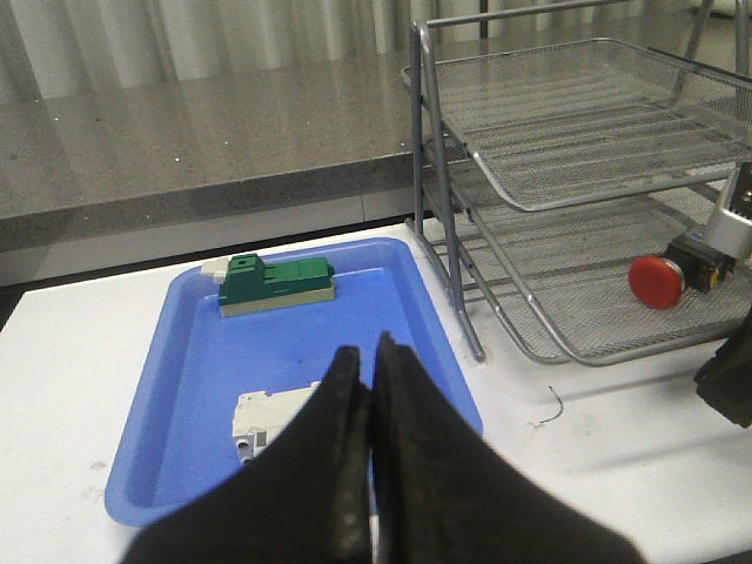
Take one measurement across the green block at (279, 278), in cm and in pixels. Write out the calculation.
Actual size ≈ 11.4 cm
Opposite edges: (221, 287), (333, 270)
Size in pixels = √((333 − 221)² + (287 − 270)²) = 113 px
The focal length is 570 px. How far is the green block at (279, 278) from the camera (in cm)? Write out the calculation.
Distance from the camera = focal length × actual size / size in pixels = 570 × 11.4 / 113 = 57.5 cm
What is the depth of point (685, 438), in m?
0.410
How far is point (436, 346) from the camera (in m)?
0.483
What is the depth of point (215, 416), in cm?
47.6
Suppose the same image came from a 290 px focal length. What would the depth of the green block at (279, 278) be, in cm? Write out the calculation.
Distance from the camera = focal length × actual size / size in pixels = 290 × 11.4 / 113 = 29.3 cm
